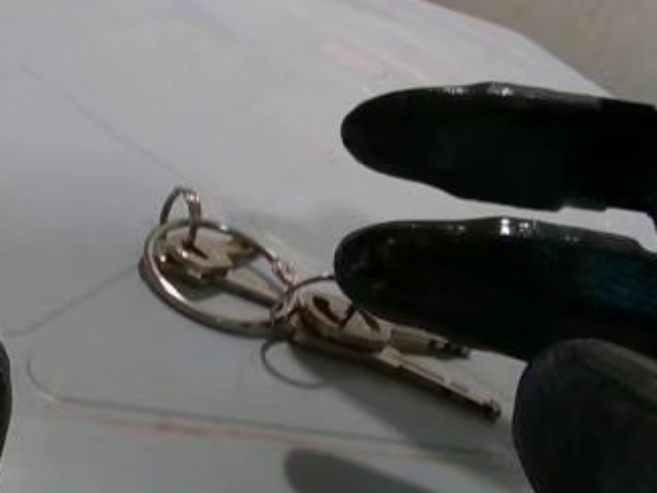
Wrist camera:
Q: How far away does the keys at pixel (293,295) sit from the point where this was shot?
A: 20.7 cm
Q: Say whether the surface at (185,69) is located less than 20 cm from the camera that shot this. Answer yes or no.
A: no
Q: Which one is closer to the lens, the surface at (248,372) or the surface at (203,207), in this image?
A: the surface at (248,372)
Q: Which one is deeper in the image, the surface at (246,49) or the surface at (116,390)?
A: the surface at (246,49)
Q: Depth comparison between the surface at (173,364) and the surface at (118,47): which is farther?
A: the surface at (118,47)
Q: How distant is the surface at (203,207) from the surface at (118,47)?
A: 14.8 cm
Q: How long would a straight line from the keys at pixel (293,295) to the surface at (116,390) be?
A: 6.3 cm
